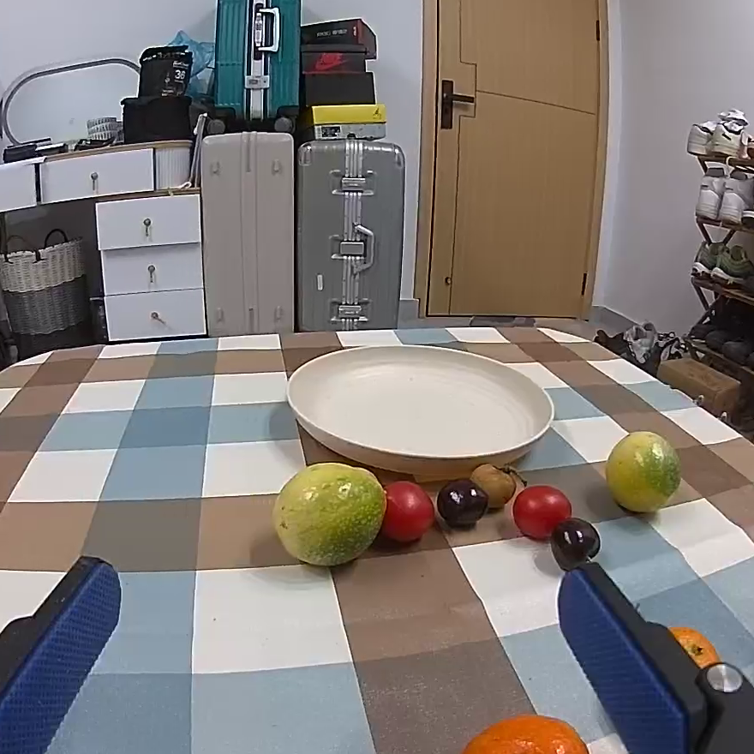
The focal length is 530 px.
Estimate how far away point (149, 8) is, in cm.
153.0
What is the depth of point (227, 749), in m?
0.157
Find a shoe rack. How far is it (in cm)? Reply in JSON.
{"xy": [716, 289], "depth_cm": 136.3}
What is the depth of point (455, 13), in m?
1.735
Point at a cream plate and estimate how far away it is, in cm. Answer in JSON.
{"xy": [406, 409], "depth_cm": 40.9}
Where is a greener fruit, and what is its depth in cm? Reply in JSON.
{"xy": [331, 509], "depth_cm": 22.9}
